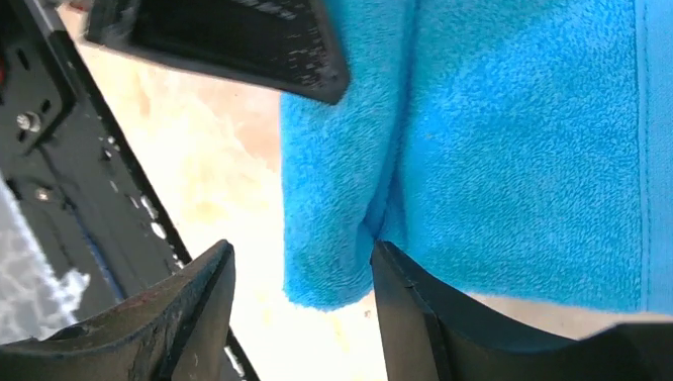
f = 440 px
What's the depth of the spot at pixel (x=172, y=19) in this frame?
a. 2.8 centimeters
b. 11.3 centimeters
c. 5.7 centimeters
b. 11.3 centimeters
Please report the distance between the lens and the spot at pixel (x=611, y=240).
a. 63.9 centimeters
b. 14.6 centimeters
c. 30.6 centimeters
b. 14.6 centimeters
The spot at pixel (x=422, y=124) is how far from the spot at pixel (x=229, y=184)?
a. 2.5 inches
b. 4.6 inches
b. 4.6 inches
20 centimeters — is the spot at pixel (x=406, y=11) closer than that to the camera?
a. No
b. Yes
b. Yes
